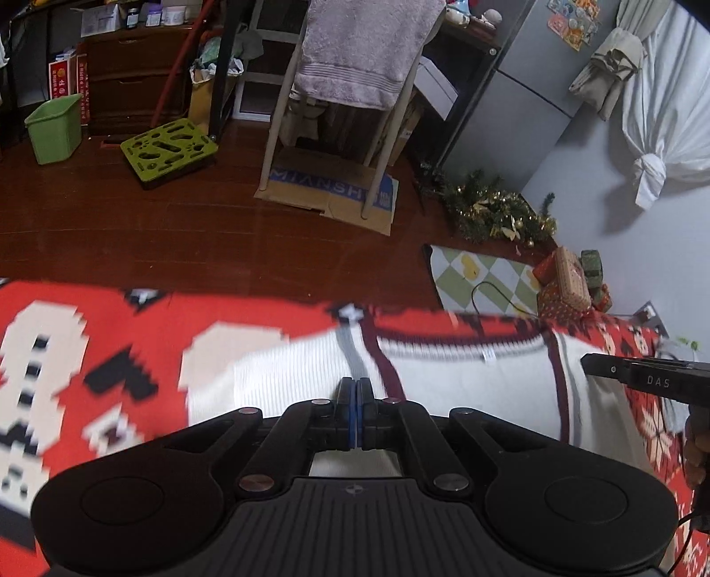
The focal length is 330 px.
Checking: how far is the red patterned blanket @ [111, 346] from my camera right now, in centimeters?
14.5 centimeters
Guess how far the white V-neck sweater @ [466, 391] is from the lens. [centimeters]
19.6 centimeters
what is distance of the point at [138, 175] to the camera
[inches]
32.9 inches
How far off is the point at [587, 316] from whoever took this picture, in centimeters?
96.8 centimeters
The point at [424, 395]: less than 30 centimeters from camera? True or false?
true
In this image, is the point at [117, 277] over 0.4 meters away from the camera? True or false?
true
